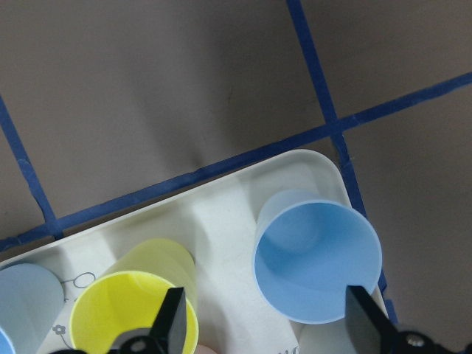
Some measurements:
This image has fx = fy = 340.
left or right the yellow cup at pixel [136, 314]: left
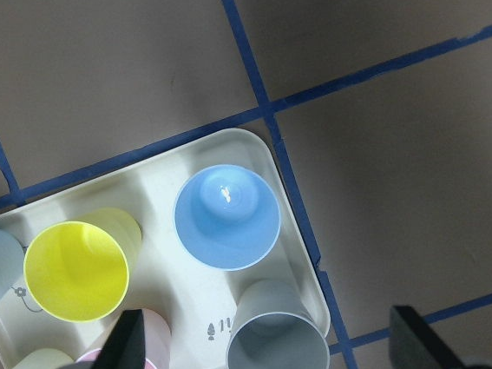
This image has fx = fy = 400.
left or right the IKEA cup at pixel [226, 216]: left
